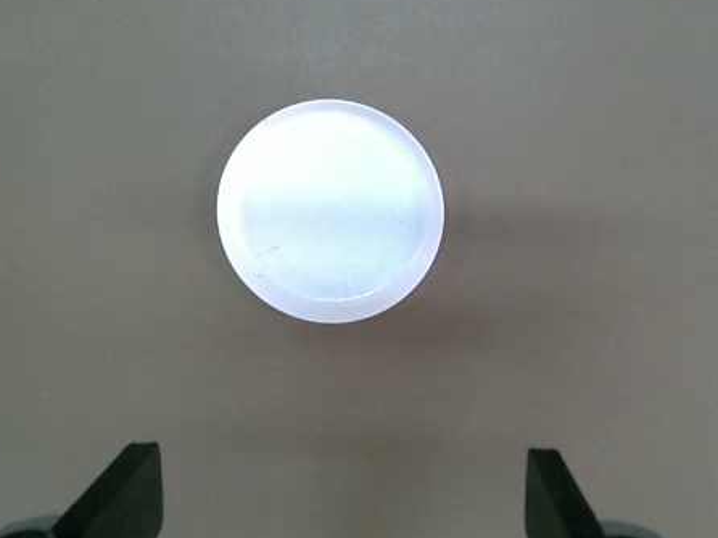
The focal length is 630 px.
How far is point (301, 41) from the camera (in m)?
0.498
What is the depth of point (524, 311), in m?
0.544
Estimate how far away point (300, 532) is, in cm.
58.9
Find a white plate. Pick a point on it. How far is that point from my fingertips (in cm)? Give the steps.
Where the fingertips would meet: pixel (349, 463), depth ≈ 16.4 cm
White plate: pixel (330, 197), depth ≈ 52.0 cm
Forward = object depth - fingertip depth = 52.0 - 16.4 = 35.6 cm
Right of the fingertips ≈ -3.9 cm
Down from the fingertips ≈ -9.2 cm
Straight-line distance = sqrt(forward^2 + right^2 + down^2) = sqrt(35.6^2 + (-3.9)^2 + (-9.2)^2) = 37.0 cm
